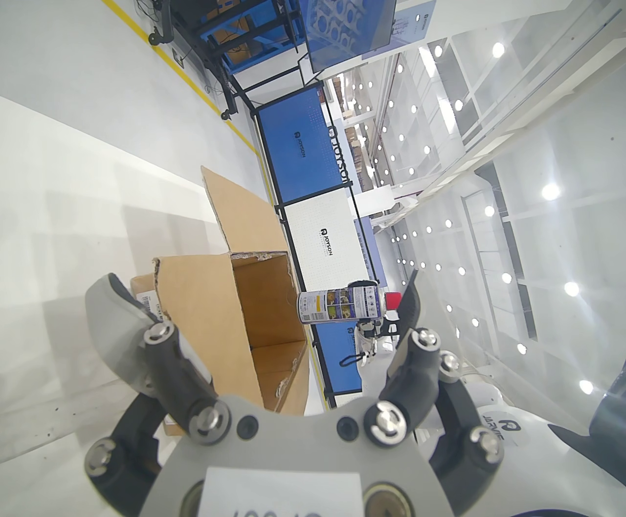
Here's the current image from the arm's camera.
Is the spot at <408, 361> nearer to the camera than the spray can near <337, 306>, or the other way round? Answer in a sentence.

Of the spray can near <337, 306> and the spot at <408, 361>, nearest the camera position is the spot at <408, 361>.

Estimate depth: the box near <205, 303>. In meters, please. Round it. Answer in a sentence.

The range from the camera to the box near <205, 303> is 0.22 m.

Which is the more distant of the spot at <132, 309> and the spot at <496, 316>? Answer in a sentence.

As for the spot at <132, 309> and the spot at <496, 316>, the farther away is the spot at <496, 316>.

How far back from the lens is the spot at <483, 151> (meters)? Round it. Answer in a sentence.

The spot at <483, 151> sits 3.72 m from the camera.

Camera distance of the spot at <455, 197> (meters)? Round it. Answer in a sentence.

In this image, the depth of the spot at <455, 197> is roughly 5.10 m.

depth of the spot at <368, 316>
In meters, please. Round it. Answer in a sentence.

The spot at <368, 316> appears at a camera distance of 0.42 m.

